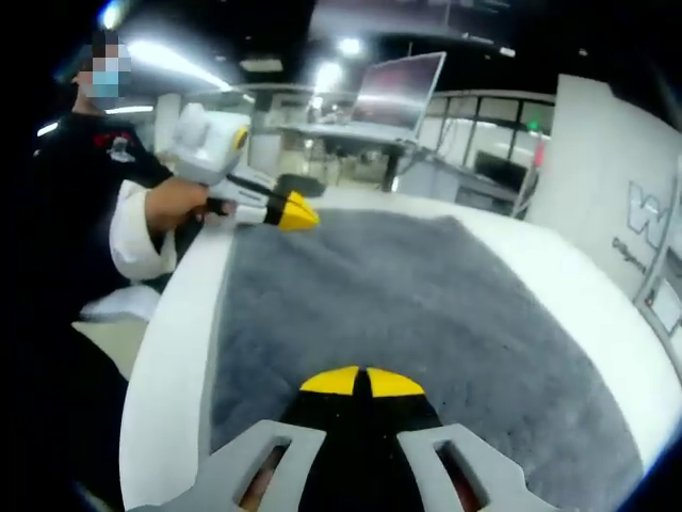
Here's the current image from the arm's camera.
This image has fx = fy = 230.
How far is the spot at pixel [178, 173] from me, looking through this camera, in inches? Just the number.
6.4
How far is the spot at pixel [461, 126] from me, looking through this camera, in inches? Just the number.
132.0
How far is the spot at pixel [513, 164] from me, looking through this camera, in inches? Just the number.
84.0
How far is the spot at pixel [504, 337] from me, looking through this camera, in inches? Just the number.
6.1
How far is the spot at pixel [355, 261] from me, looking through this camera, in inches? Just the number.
8.4
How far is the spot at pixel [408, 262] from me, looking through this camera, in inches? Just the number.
9.0
